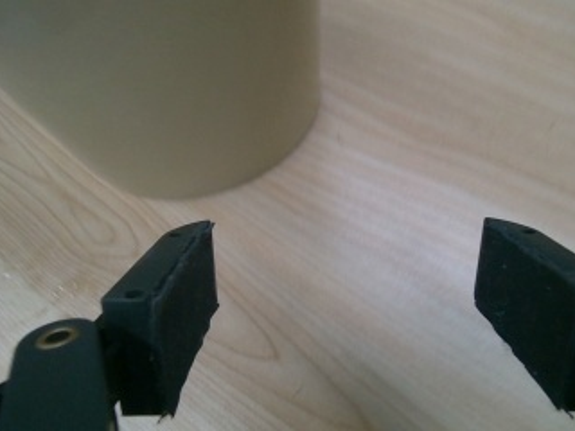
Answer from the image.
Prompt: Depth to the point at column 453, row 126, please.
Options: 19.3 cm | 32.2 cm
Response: 19.3 cm

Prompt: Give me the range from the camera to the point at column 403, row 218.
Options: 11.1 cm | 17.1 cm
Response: 17.1 cm

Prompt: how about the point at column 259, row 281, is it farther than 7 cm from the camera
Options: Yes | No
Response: Yes

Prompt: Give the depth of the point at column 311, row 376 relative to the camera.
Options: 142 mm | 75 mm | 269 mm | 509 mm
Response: 142 mm

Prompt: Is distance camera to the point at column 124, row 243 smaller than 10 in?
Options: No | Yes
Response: Yes

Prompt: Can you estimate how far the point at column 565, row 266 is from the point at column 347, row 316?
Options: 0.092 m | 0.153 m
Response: 0.092 m

